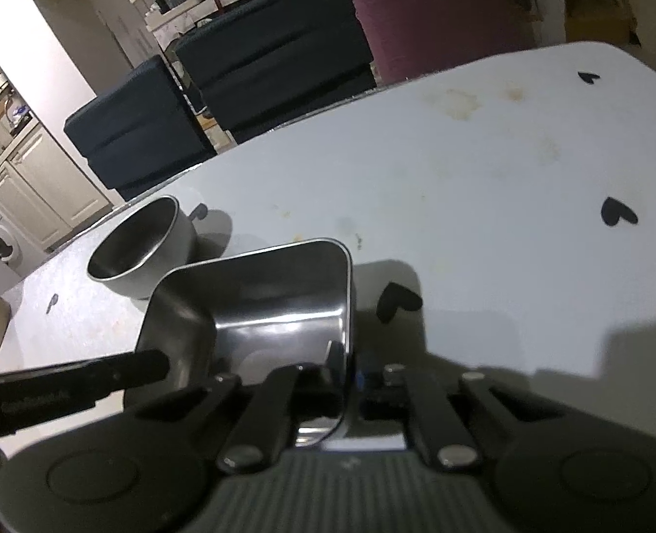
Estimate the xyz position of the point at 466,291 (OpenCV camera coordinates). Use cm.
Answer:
(7.1, 1.3, 17.6)

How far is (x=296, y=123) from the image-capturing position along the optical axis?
340mm

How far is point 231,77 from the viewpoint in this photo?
24.82 inches

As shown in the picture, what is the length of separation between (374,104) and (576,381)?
0.282 meters

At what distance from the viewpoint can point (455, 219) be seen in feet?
0.670

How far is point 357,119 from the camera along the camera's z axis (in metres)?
0.305

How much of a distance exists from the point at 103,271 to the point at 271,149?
0.618ft

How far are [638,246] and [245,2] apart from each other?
1.693 metres

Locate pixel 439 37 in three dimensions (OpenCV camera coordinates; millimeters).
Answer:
(435, -930, 1206)

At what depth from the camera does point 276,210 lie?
26.8cm

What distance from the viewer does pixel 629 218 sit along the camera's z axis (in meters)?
0.157

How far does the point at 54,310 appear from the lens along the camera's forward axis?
1.093ft

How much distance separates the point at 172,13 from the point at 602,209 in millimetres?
1801

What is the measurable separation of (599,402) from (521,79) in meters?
0.280

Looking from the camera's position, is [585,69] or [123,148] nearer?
[585,69]

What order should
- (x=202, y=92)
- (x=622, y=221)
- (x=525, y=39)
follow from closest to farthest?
(x=622, y=221), (x=202, y=92), (x=525, y=39)

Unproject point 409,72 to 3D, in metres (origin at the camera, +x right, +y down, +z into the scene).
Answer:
(0.323, -0.796, 1.309)

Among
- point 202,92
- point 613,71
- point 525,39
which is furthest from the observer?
point 525,39

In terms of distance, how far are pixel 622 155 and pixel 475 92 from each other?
140 mm

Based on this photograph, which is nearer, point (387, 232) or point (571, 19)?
point (387, 232)

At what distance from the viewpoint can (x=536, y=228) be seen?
0.180m

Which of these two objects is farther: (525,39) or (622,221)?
(525,39)

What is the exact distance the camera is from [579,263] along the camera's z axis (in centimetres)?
15.8
